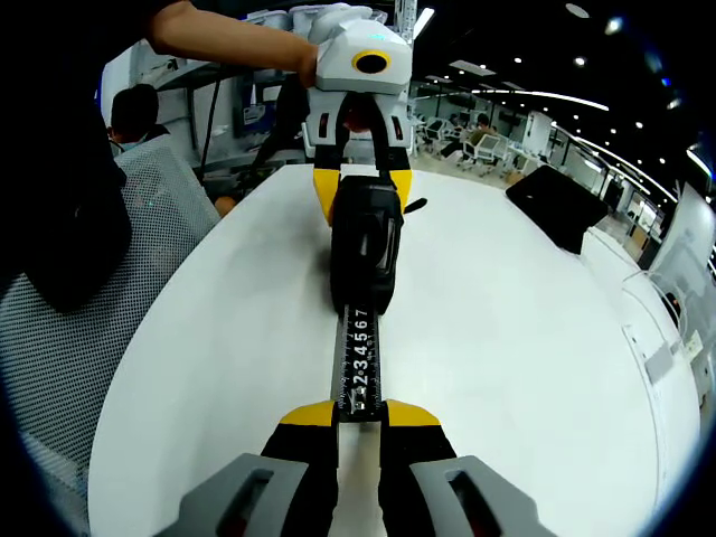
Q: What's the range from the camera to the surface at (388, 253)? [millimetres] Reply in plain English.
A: From the lens, the surface at (388, 253) is about 151 mm away.
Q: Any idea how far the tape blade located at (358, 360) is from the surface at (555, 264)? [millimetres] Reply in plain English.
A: Measured in 3D, the distance from the tape blade located at (358, 360) to the surface at (555, 264) is 332 mm.
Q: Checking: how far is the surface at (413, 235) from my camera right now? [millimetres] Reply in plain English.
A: The z-distance from the camera to the surface at (413, 235) is 272 mm.
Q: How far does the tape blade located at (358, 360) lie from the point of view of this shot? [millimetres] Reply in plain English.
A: The tape blade located at (358, 360) has a depth from the camera of 135 mm.
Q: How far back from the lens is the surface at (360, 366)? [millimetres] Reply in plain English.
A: The z-distance from the camera to the surface at (360, 366) is 132 mm.
